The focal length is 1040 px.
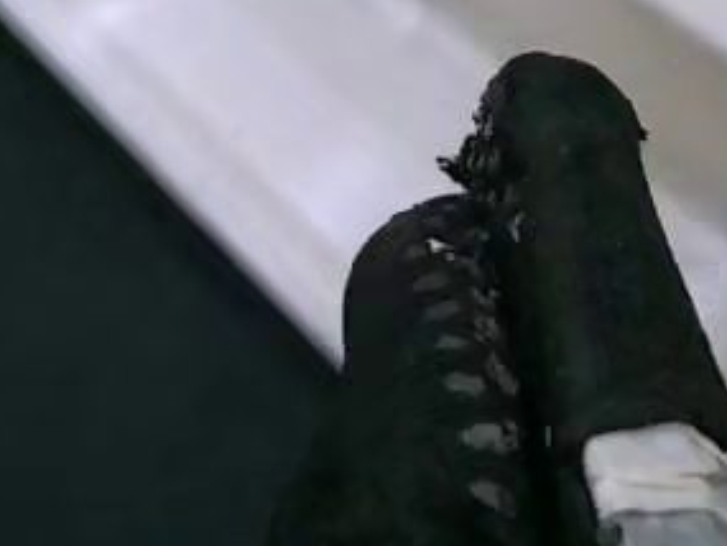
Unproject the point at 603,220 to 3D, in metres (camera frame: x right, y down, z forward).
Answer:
(0.016, -0.004, 0.068)

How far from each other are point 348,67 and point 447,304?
0.330 ft

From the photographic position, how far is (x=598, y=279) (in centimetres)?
6.4

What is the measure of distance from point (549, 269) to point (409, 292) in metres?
0.010

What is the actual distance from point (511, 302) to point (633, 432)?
15 millimetres

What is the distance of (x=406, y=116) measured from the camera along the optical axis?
0.519 feet

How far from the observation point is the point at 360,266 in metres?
0.080

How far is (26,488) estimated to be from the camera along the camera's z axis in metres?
0.149

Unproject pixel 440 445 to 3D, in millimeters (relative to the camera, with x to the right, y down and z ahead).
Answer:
(4, 10, 59)

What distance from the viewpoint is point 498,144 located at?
80 millimetres

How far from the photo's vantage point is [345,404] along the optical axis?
66 mm

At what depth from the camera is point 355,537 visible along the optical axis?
2.28 inches

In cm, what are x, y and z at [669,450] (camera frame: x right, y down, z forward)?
(1.7, 0.9, 5.7)

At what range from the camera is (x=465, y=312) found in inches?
2.69

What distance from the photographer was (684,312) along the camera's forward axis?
6.4 cm
